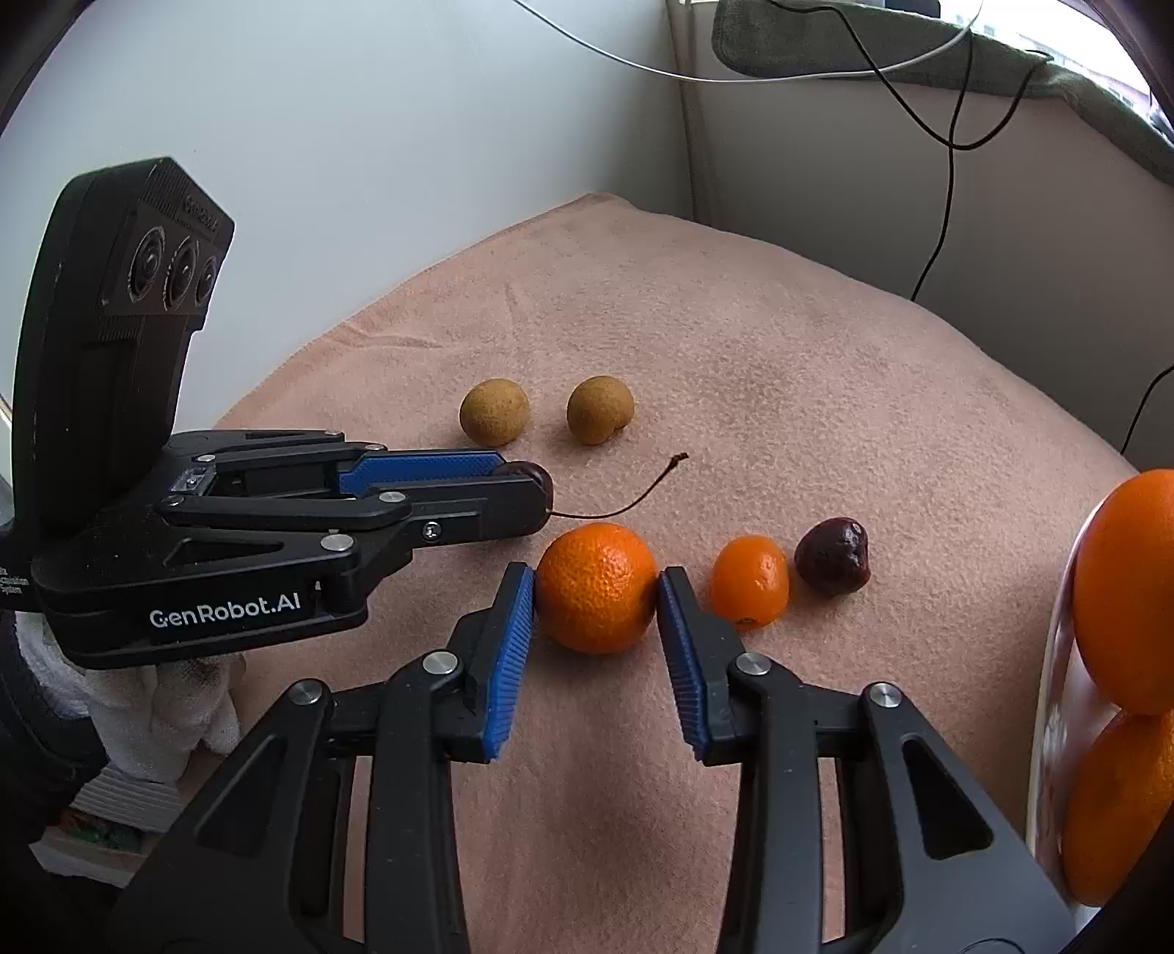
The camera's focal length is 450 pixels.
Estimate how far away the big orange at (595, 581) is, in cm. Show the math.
True size ~ 3.5 cm
Opposite edges: (590, 652), (600, 523)
Apparent size = sqrt((600 - 590)**2 + (652 - 523)**2) = 129 px
Depth = focal length * true size / apparent size = 450 * 3.5 / 129 = 12.2 cm
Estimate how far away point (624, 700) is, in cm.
11.7
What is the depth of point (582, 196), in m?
0.347
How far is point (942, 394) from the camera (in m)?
0.159
